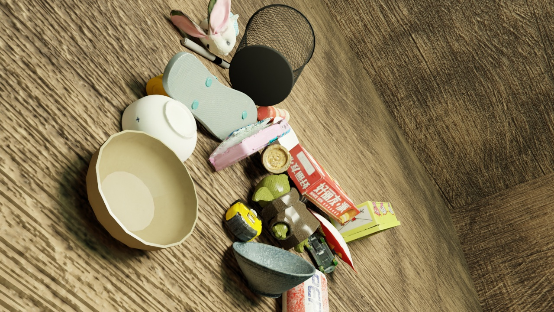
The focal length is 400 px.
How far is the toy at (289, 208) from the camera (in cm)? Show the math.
Edges: (261, 179), (306, 243)
Physical size ≈ 14.7 cm
Size in the image = √((306 - 261)² + (243 - 179)²) = 78 px
Depth = focal length × physical size / size in the image = 400 × 14.7 / 78 = 75.4 cm
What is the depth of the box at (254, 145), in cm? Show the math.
Edges: (210, 163), (289, 126)
Physical size ≈ 16.7 cm
Size in the image = √((289 - 210)² + (163 - 126)²) = 87 px
Depth = focal length × physical size / size in the image = 400 × 16.7 / 87 = 76.8 cm
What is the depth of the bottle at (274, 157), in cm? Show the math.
Edges: (276, 144), (276, 174)
Physical size ≈ 6.0 cm
Size in the image = 174 - 144 = 30 px
Depth = focal length × physical size / size in the image = 400 × 6.0 / 30 = 80.0 cm
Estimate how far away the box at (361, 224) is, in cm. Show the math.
Edges: (335, 228), (392, 207)
Physical size ≈ 16.4 cm
Size in the image = √((392 - 335)² + (228 - 207)²) = 61 px
Depth = focal length × physical size / size in the image = 400 × 16.4 / 61 = 107.5 cm
